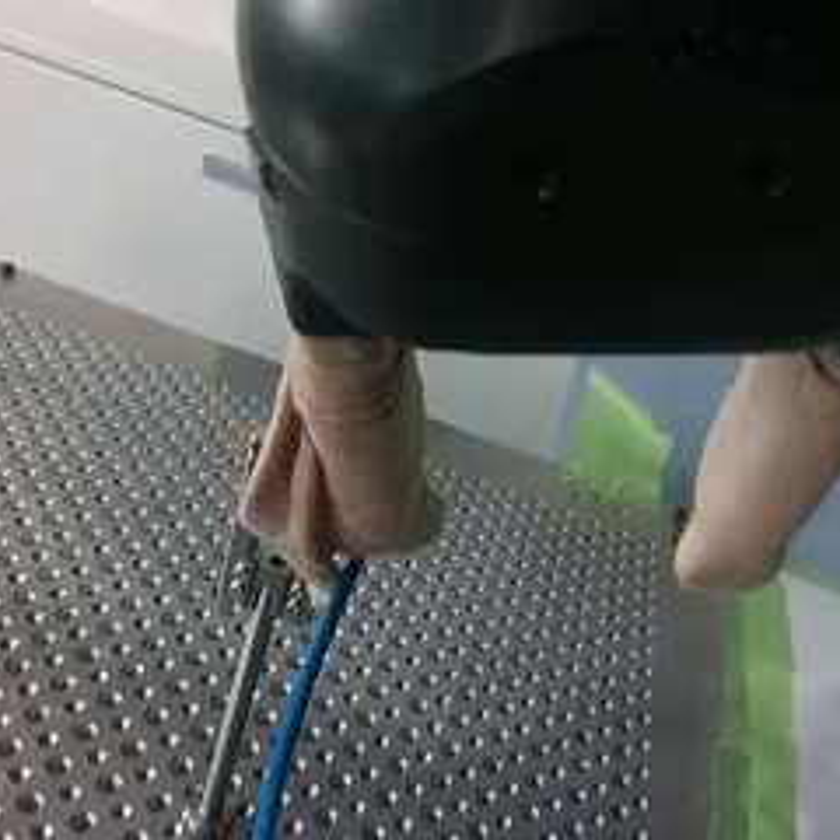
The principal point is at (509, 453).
in camera coordinates (x right, y down, z forward), what is the position of the green tape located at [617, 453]? use m.
(0.081, 0.000, 0.791)
